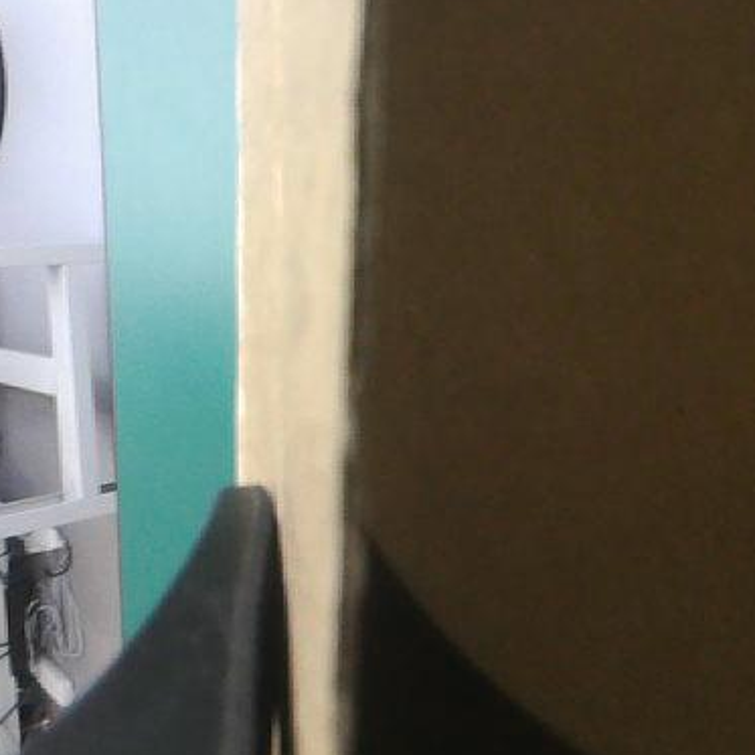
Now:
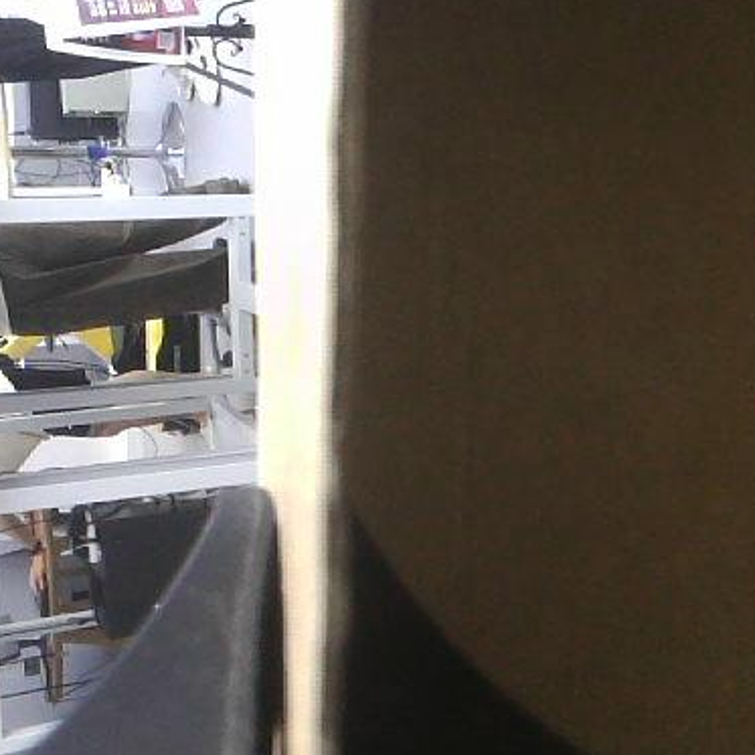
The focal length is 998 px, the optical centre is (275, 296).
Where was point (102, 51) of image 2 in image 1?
out of view
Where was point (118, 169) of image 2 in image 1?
out of view
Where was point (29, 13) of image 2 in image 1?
out of view
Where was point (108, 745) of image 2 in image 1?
on the gripper
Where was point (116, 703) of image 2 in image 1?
on the gripper
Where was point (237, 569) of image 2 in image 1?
on the gripper
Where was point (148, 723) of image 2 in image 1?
on the gripper
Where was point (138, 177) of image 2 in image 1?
out of view
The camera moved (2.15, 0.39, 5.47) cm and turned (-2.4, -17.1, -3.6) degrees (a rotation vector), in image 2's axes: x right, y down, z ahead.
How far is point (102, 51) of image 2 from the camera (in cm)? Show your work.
In image 1: out of view, so can't triangulate
Depth ≈ 291.3 cm
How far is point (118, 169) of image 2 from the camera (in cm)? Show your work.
In image 1: out of view, so can't triangulate
Depth ≈ 530.3 cm
